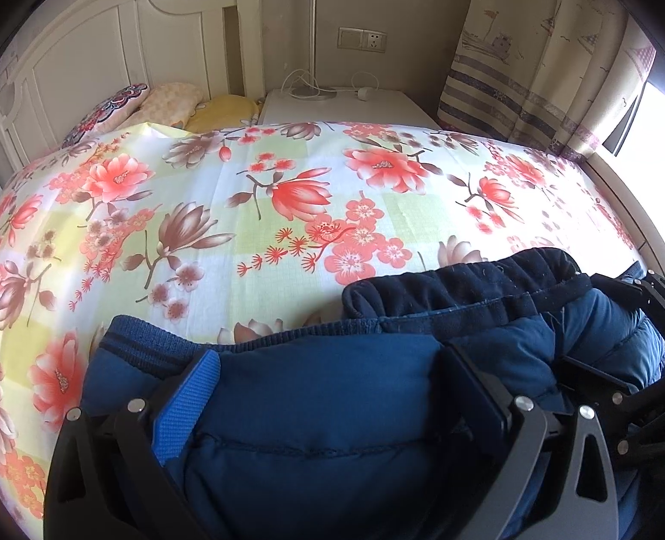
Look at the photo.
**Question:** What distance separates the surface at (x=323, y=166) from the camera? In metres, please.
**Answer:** 0.230

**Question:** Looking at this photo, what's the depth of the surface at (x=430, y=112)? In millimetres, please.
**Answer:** 871

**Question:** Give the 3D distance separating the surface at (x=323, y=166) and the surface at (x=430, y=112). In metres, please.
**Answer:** 0.926

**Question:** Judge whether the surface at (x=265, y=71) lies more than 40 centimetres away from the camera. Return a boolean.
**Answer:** True

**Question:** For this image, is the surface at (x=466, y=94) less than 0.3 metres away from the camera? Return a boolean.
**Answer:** False

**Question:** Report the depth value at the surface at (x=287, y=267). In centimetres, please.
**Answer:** 16.6

